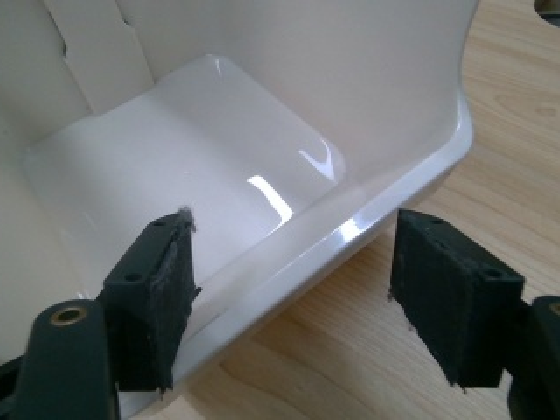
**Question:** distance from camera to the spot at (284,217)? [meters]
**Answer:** It's roughly 0.170 meters from the lens.

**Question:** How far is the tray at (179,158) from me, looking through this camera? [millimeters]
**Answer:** Looks like 191 millimeters.

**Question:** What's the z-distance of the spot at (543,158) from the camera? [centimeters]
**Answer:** Around 18.6 centimeters.

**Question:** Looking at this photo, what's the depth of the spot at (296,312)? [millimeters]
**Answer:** The depth is 147 millimeters.

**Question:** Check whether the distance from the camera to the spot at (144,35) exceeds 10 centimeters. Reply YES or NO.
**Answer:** YES

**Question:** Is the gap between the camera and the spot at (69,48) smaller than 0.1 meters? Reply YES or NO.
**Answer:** NO

